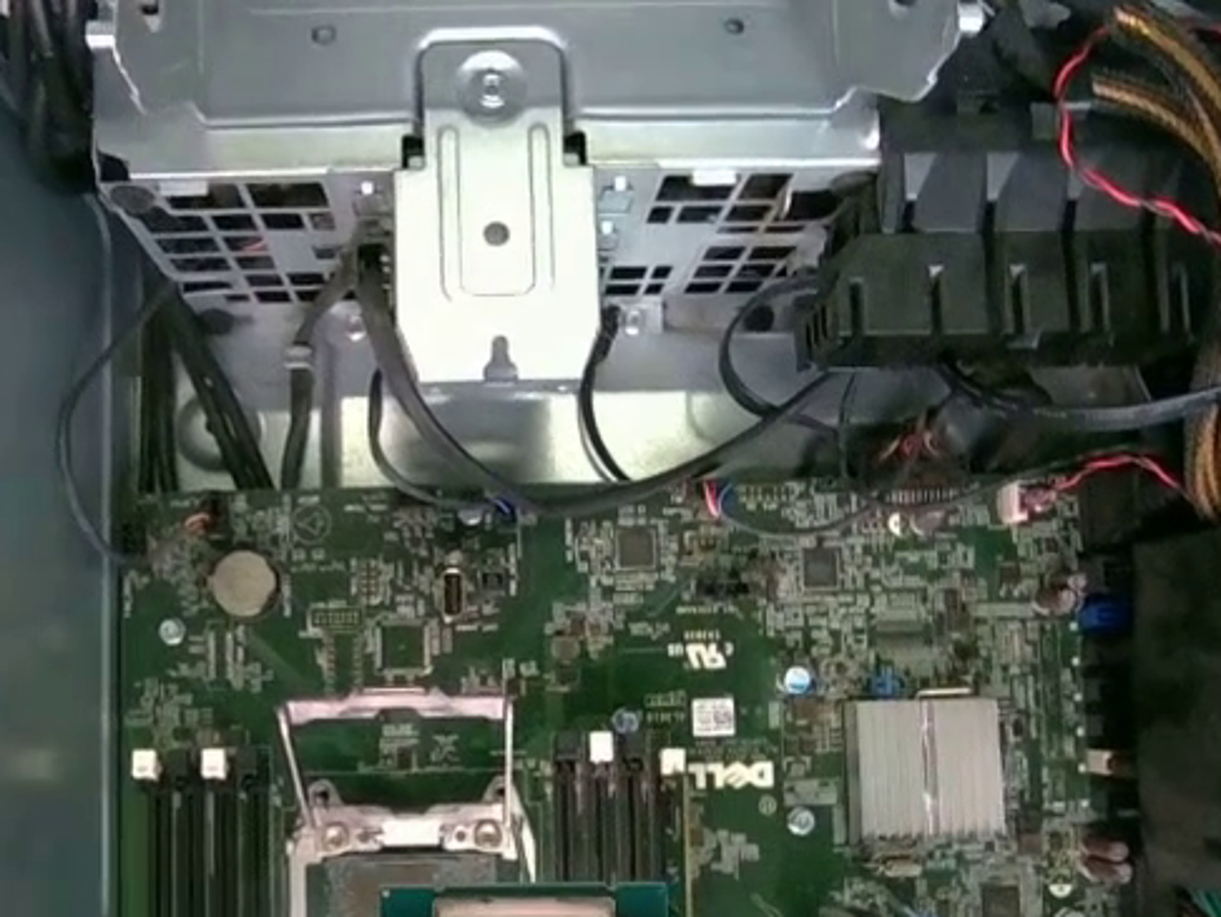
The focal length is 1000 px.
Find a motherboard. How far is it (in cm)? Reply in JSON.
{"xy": [807, 729], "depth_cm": 31.0}
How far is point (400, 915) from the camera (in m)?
0.15
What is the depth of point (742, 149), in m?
0.24
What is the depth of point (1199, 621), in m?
0.26
